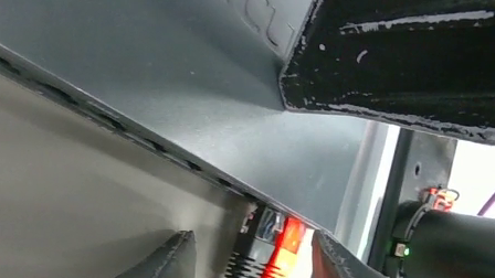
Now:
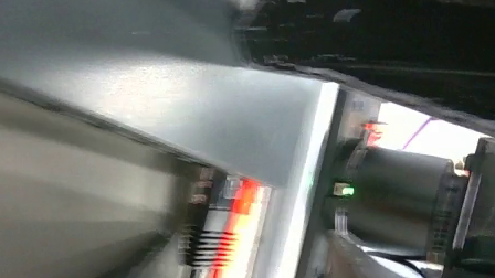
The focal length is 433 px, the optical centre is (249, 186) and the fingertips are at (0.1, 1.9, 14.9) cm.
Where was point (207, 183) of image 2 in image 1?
[253, 215]
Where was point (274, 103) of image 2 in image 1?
[320, 149]
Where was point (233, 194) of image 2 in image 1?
[279, 230]
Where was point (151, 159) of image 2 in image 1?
[206, 192]
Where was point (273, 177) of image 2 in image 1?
[319, 217]
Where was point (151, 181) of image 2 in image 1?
[202, 210]
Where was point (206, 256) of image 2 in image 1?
out of view
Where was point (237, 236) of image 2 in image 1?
[283, 272]
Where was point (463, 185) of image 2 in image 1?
out of view
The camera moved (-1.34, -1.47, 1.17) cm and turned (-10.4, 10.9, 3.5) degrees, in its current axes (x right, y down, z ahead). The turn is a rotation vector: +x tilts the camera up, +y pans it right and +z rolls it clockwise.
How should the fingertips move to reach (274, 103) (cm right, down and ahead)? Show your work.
Match in image 1: (320, 149)
Lens distortion: small
With the camera's turn undone = (320, 149) rotated by (10.4, -10.9, -3.5) degrees = (233, 67)
Parallax in x = 233 − 274 = -41 px
Pixels from centre = 233 − 249 = -16 px
Depth = (focal length × move right − pixels from centre × move ahead) ÷ parallax = (433 × (-1.34) − (-16) × 1.17) ÷ (-41) = (-580.22 − (-18.72)) ÷ (-41) = -561.5 ÷ (-41) = 13.7 cm
Right of the camera = (x − centre x) × depth ÷ focal length = (274 − 249) × 13.7 ÷ 433 = 0.8 cm
Down from the camera = (y − centre y) × depth ÷ focal length = (103 − 186) × 13.7 ÷ 433 = -2.6 cm
From the fingertips = (right, down, depth) − fingertips = (0.8, -2.6, 13.7) − (0.1, 1.9, 14.9) = (0.7, -4.5, -1.2) cm
Is that point where the fingertips would close? no
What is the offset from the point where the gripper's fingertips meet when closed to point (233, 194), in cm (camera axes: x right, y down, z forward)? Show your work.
Match in image 1: (279, 230)
Lens distortion: small
With the camera's turn undone = (279, 230) rotated by (10.4, -10.9, -3.5) degrees = (196, 152)
Parallax in y = 152 − 194 = -42 px
Pixels from centre = 152 − 186 = -34 px
Depth = (focal length × move down − pixels from centre × move ahead) ÷ parallax = (433 × (-1.47) − (-34) × 1.17) ÷ (-42) = (-636.51 − (-39.78)) ÷ (-42) = -596.73 ÷ (-42) = 14.2 cm
Right of the camera = (x − centre x) × depth ÷ focal length = (233 − 249) × 14.2 ÷ 433 = -0.5 cm
Down from the camera = (y − centre y) × depth ÷ focal length = (194 − 186) × 14.2 ÷ 433 = 0.3 cm
From the fingertips = (right, down, depth) − fingertips = (-0.5, 0.3, 14.2) − (0.1, 1.9, 14.9) = (-0.6, -1.6, -0.7) cm
Is that point where the fingertips would close? maybe
